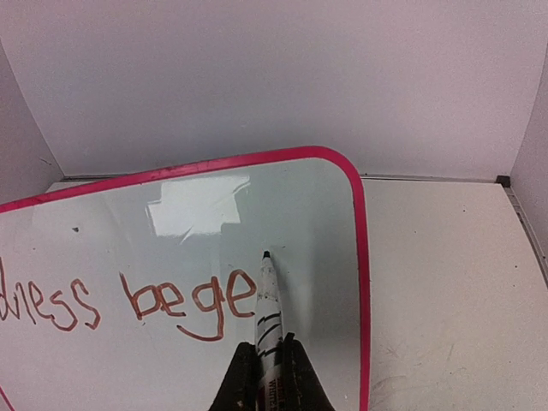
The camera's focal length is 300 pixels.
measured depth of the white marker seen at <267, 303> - 10.8 centimeters
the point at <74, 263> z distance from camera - 15.1 centimeters
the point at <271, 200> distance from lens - 14.4 centimeters
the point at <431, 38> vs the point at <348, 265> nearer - the point at <348, 265>
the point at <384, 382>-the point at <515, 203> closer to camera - the point at <384, 382>
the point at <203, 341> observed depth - 15.5 centimeters
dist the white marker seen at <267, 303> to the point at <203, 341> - 7.2 centimeters
